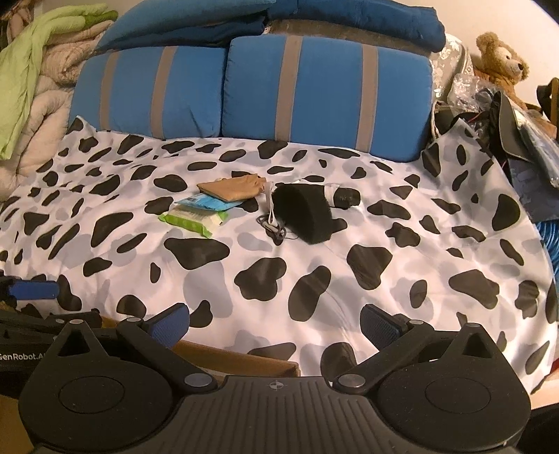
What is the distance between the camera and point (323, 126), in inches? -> roughly 24.9 inches
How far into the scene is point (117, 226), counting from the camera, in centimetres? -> roughly 40.6 centimetres
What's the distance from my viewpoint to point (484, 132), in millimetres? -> roughly 458 millimetres
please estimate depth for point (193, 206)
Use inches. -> roughly 17.3 inches
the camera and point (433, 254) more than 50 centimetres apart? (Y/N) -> N
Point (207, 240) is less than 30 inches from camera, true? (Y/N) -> Y
